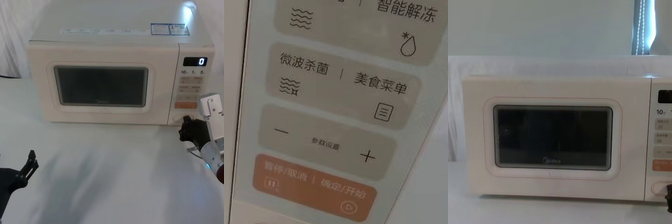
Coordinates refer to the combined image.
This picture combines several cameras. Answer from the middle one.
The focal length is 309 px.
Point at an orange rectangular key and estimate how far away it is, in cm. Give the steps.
Pixel: (312, 197)
Edges: (254, 170), (371, 206)
Size in pixels = sqrt((371 - 254)^2 + (206 - 170)^2) = 122 px
Real size: about 5.9 cm
Depth = focal length * real size / size in pixels = 309 * 5.9 / 122 = 14.9 cm
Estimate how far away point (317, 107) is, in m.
0.125
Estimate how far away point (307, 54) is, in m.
0.115
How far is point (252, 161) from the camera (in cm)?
14.8
